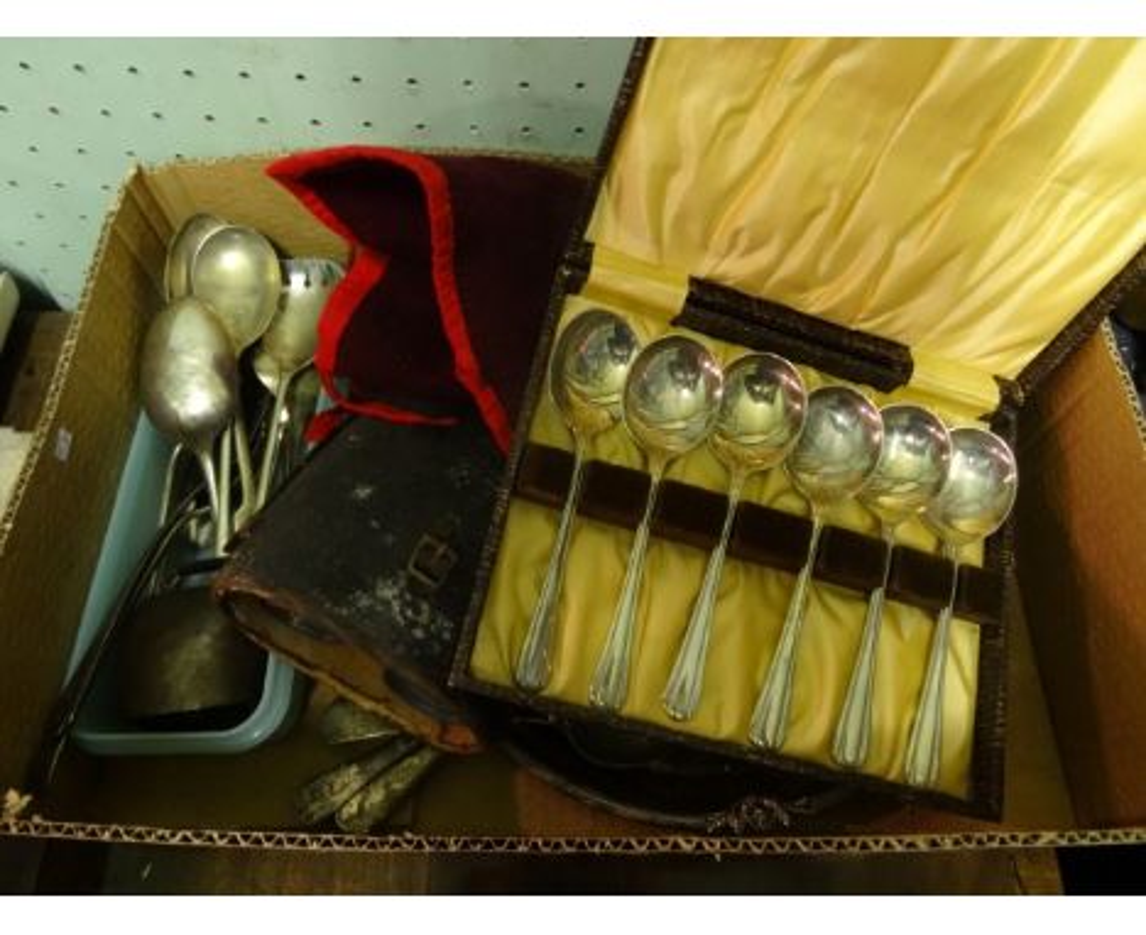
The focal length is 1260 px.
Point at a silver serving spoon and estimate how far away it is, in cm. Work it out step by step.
Location: (584, 417)
Opposite edges: (530, 686), (603, 309)
Span in pixels = sqrt((603 - 530)^2 + (686 - 309)^2) = 384 px
Real span ≈ 17.7 cm
Depth = focal length * real span / span in pixels = 1260 * 17.7 / 384 = 58.1 cm
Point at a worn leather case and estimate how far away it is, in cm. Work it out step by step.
Location: (373, 569)
Opposite edges: (358, 701), (393, 424)
Span in pixels = sqrt((393 - 358)^2 + (701 - 424)^2) = 279 px
Real span ≈ 12.5 cm
Depth = focal length * real span / span in pixels = 1260 * 12.5 / 279 = 56.5 cm
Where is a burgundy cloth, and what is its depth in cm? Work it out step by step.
Location: (434, 277)
Opposite edges: (424, 155), (444, 419)
Span in pixels = sqrt((444 - 424)^2 + (419 - 155)^2) = 265 px
Real span ≈ 12.4 cm
Depth = focal length * real span / span in pixels = 1260 * 12.4 / 265 = 59.0 cm
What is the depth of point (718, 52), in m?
0.52
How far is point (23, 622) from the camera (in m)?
0.57
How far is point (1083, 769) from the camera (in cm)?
62.0
